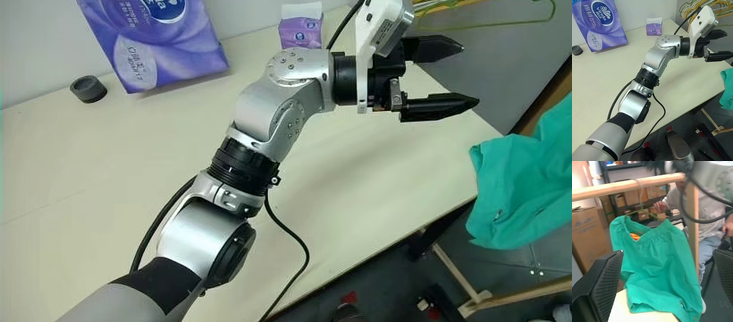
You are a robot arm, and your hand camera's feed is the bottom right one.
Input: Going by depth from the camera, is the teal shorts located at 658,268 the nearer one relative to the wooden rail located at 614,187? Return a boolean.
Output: False
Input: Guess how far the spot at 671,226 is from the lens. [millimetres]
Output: 373
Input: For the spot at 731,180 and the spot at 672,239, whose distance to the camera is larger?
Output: spot at 672,239
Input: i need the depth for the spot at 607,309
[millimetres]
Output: 74
